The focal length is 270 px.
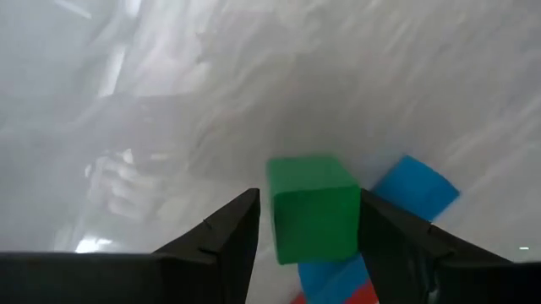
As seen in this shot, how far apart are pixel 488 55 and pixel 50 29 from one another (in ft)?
0.540

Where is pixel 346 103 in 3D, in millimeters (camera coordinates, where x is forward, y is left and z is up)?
(111, -30, 21)

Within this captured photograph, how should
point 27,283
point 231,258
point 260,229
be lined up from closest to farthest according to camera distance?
point 27,283 → point 231,258 → point 260,229

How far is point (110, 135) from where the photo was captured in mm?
104

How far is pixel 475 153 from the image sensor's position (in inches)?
5.01

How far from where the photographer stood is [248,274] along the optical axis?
8.8 centimetres

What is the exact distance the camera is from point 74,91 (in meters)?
0.098

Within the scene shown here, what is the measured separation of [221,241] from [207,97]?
0.194 feet

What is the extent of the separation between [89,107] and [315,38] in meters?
0.088

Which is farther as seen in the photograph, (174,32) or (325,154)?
(325,154)

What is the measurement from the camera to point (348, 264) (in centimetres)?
10.3

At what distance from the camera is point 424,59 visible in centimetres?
10.9

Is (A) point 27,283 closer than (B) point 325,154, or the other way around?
(A) point 27,283

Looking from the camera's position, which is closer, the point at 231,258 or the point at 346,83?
the point at 231,258

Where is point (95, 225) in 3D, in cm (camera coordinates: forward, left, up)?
(11.6, 7.5, -3.0)

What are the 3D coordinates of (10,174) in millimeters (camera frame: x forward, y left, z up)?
(104, 101, -7)

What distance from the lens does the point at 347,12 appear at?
0.329 feet

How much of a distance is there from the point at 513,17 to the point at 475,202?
0.085 metres

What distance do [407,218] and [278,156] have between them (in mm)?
56

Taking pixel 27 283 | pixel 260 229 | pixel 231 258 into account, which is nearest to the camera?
pixel 27 283

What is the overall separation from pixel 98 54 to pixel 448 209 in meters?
0.167

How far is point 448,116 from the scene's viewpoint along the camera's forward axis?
119 millimetres

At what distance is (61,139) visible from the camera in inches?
4.03
